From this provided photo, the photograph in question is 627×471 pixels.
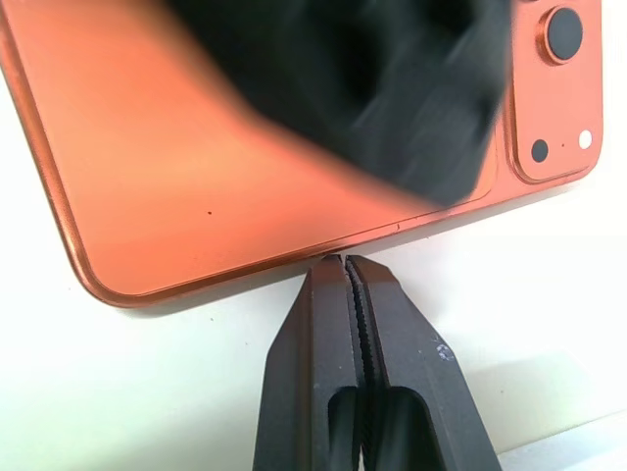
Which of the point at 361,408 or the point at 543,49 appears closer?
the point at 361,408

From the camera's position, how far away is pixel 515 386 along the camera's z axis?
117mm

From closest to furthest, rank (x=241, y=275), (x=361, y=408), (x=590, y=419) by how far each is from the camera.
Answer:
(x=361, y=408)
(x=241, y=275)
(x=590, y=419)

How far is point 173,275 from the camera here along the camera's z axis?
0.275 feet

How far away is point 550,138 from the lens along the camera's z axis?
0.114 metres

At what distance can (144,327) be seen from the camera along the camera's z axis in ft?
0.320

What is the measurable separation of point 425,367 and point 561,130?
95 mm

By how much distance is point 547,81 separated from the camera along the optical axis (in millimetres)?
111

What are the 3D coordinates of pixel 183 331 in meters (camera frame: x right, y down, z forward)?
(-0.032, 0.025, 0.099)

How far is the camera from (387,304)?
7.1 centimetres

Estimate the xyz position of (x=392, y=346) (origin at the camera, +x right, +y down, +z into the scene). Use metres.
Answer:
(0.014, 0.018, 0.063)

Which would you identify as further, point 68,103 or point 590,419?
point 590,419

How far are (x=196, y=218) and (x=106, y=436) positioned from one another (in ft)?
0.189

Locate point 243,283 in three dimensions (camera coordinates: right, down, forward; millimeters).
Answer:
(-16, 12, 98)

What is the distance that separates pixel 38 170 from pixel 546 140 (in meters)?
0.130

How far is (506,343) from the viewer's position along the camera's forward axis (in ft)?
0.390

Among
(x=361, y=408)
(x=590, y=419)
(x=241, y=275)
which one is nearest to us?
(x=361, y=408)

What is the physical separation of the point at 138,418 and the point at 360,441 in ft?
0.194

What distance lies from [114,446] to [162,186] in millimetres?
63

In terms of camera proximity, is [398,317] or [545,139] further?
[545,139]

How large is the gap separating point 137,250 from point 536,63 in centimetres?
11.7

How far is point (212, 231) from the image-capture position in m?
0.084

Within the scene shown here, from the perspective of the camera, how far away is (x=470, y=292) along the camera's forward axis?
0.386 ft
